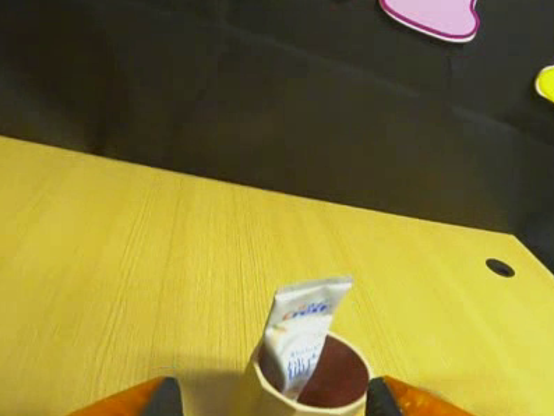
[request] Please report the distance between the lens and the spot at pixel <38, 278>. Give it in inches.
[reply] It's 14.1 inches away.
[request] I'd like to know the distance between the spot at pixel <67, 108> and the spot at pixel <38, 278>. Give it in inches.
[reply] Straight line: 11.6 inches.
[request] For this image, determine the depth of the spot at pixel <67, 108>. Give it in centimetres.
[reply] It's 53.8 centimetres away.
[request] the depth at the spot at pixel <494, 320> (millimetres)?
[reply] The camera is 500 millimetres from the spot at pixel <494, 320>.
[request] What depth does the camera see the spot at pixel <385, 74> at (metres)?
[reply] It's roughly 0.546 metres from the lens.
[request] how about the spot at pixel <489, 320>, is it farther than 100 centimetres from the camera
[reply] No.
